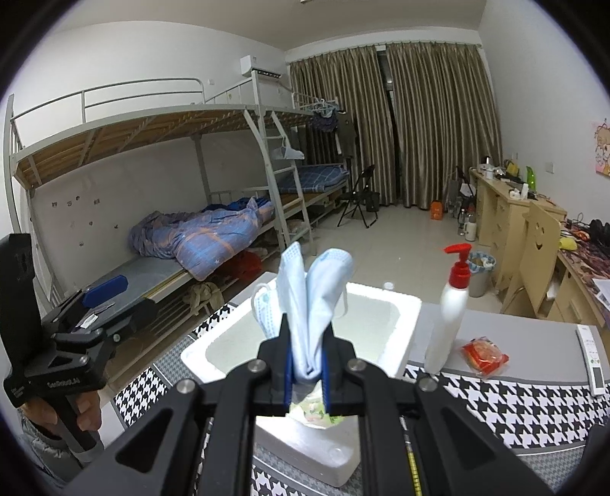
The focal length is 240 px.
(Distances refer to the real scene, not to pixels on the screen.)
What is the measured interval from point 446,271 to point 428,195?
186.0 centimetres

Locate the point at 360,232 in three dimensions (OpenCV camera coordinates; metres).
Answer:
(0.646, -0.330, 2.693)

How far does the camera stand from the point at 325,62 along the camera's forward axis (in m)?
2.793

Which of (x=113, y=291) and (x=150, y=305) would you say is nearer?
(x=150, y=305)

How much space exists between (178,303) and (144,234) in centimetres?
65.4

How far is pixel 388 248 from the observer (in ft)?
7.430

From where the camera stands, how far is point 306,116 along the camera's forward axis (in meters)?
2.436

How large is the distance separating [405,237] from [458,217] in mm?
916

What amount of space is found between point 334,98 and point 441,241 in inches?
107.16

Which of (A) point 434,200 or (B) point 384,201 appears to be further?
(B) point 384,201

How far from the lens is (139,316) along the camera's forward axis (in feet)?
0.400

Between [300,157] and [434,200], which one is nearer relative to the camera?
[300,157]

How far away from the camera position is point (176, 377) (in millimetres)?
332

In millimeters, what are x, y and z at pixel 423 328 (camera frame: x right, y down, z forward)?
(212, 122, 370)

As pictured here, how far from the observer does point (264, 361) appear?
8.0 cm

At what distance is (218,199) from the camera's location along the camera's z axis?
99.55 inches

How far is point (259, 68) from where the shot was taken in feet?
8.096

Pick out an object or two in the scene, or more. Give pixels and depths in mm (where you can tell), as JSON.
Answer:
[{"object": "houndstooth tablecloth", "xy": [515, 405]}, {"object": "red-topped pump bottle", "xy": [450, 317], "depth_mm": 236}, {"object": "remote", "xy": [591, 359]}, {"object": "blue face mask", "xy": [311, 305], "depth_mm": 109}, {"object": "red packet", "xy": [484, 355], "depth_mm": 259}]
